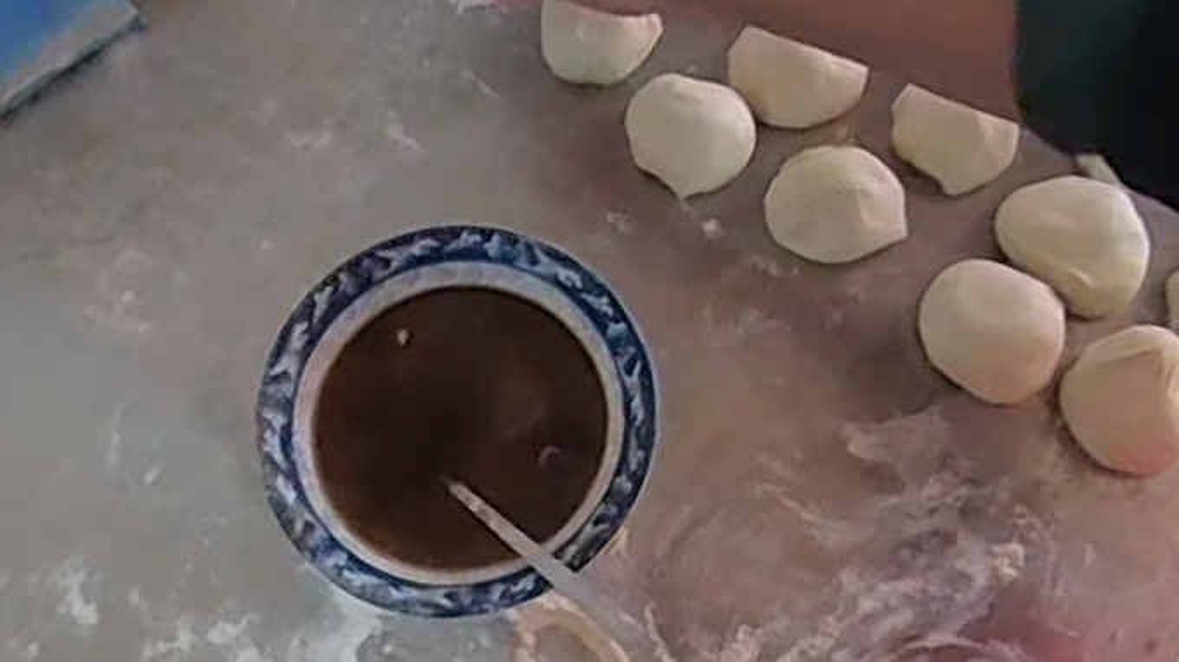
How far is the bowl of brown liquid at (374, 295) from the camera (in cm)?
51.2
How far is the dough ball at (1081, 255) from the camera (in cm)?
56.4
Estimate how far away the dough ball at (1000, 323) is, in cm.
54.4
